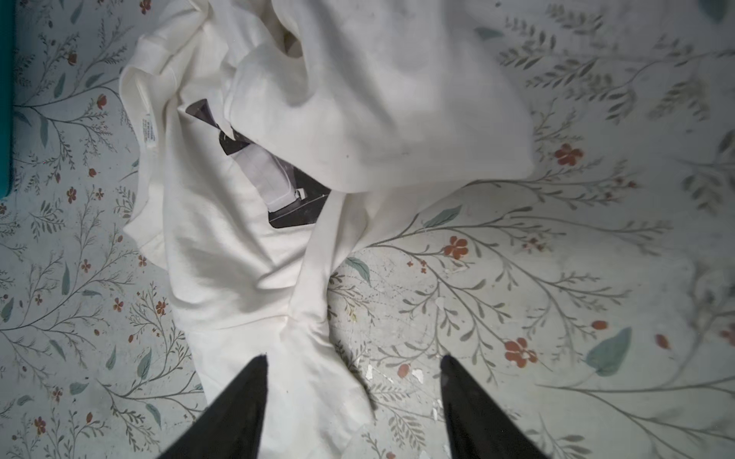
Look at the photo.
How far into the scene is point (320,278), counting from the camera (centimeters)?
19

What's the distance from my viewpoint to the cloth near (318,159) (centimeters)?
15

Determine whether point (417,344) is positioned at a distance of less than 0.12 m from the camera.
No

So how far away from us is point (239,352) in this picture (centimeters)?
22

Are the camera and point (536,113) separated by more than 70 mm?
Yes

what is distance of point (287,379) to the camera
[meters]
0.22

